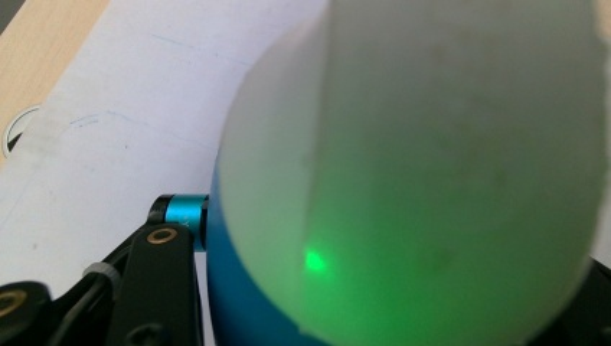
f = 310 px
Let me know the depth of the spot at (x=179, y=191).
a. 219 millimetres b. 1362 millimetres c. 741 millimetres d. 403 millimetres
a. 219 millimetres
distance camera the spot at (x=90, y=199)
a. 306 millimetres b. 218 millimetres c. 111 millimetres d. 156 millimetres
b. 218 millimetres
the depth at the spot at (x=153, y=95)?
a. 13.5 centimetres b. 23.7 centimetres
b. 23.7 centimetres
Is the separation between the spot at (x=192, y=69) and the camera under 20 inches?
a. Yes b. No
a. Yes
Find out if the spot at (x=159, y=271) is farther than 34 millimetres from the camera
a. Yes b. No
a. Yes
